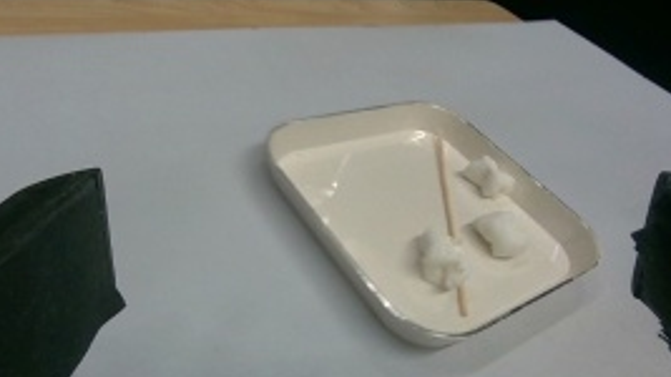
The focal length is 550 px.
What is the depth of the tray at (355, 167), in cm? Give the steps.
Actual span: about 14.4 cm
Edges: (361, 111), (511, 309)
Apparent span = sqrt((511 - 361)^2 + (309 - 111)^2) = 248 px
Distance = focal length * actual span / apparent span = 550 * 14.4 / 248 = 31.9 cm
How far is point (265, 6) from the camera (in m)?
0.51
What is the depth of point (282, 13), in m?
0.51
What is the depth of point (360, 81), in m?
0.41
